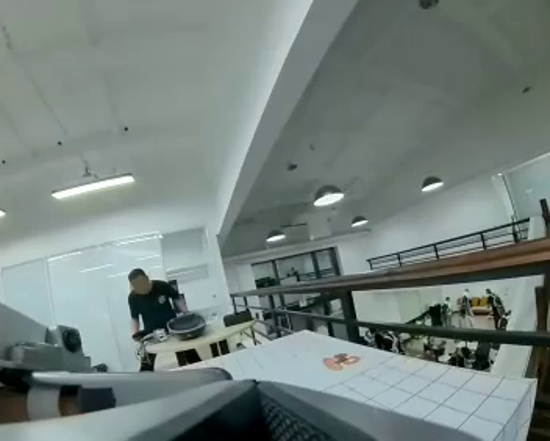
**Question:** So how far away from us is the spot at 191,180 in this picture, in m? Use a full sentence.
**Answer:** Along the camera's viewing axis, the spot at 191,180 is 4.365 metres out.

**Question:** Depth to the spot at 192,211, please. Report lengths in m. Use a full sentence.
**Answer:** Along the camera's viewing axis, the spot at 192,211 is 4.211 metres out.

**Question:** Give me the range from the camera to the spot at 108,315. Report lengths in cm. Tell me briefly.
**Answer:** The spot at 108,315 is at a depth of 322.2 centimetres.

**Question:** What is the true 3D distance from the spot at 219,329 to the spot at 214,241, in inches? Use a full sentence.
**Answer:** The vector from the spot at 219,329 to the spot at 214,241 has a length of 100.9 inches.

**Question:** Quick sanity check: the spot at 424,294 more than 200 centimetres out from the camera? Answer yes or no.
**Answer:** Yes.

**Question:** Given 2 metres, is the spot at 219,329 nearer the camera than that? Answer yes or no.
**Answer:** Yes.

